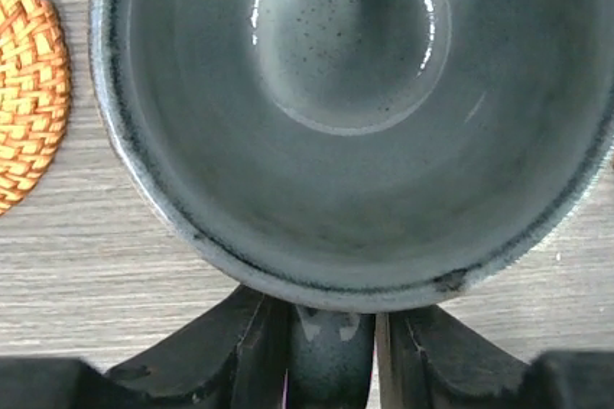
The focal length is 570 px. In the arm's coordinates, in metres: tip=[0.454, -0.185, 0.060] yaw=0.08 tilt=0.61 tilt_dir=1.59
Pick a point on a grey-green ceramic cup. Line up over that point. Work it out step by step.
Grey-green ceramic cup: pixel (369, 59)
Going straight down, the gripper lands at: (330, 267)
Error right in the image ≈ 0.007 m
Error up in the image ≈ 0.054 m
Image right, in the arm's axes = (cos(yaw), sin(yaw)) = (cos(0.08), sin(0.08)) = (0.997, 0.080)
Image up, in the arm's axes = (-sin(yaw), cos(yaw)) = (-0.080, 0.997)
Move = error right × image right + error up × image up = 0.007 × (0.997, 0.080) + 0.054 × (-0.080, 0.997) = (0.003, 0.054) m
New position = tip + move = (0.454, -0.185) + (0.003, 0.054) = (0.457, -0.131) m
Distance to move = √(0.003² + 0.054²) = 0.054 m
Lined up already (within 0.02 m)? 0.054 ≥ 0.02, so no
